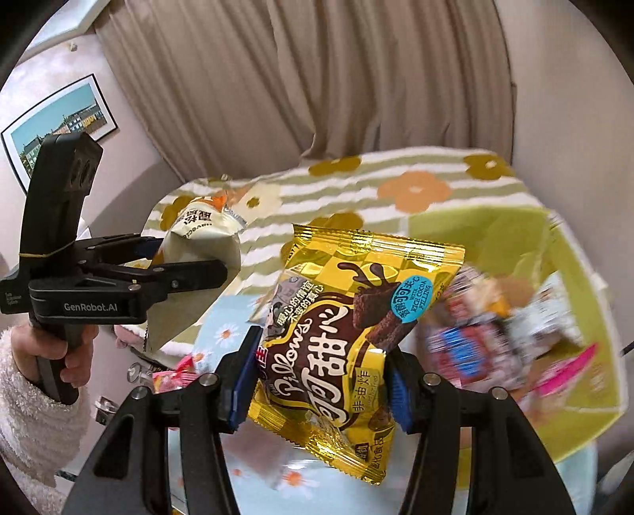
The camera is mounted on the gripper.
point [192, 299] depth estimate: 5.7 inches
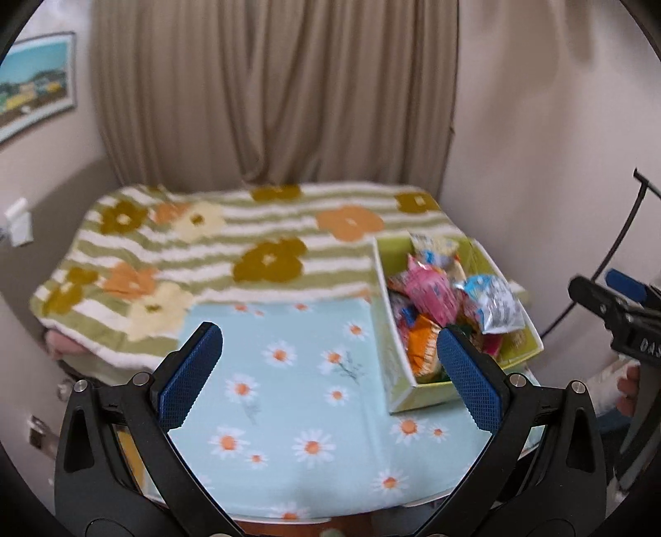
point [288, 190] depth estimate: 52.4 inches
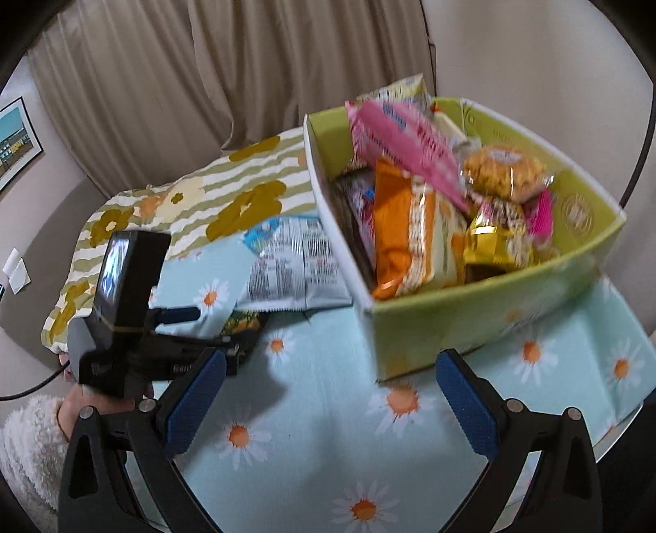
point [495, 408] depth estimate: 2.4 inches
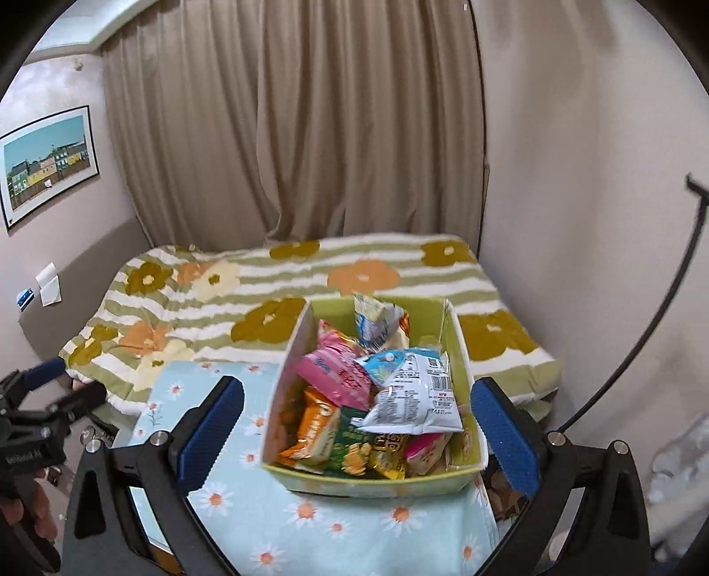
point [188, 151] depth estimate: 47.4 inches
